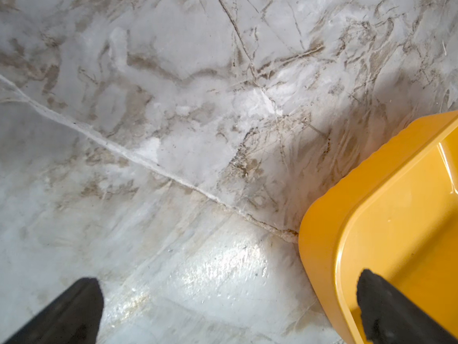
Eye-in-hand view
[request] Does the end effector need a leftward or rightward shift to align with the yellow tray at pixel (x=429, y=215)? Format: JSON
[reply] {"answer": "right"}
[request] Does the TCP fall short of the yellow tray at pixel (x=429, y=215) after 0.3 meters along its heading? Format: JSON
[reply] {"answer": false}
